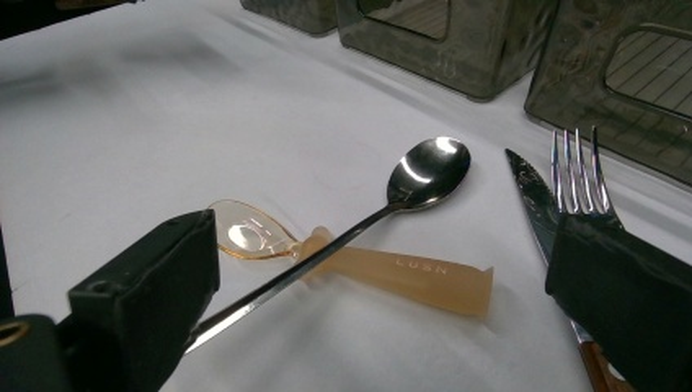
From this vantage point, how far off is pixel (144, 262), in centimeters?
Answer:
6.1 cm
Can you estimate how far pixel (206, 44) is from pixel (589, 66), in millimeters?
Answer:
321 mm
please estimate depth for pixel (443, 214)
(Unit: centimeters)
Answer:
16.9 cm
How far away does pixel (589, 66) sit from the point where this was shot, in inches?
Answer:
6.6 in
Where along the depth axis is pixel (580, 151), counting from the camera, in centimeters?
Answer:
18.0 cm
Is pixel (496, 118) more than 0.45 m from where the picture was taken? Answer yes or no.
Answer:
No
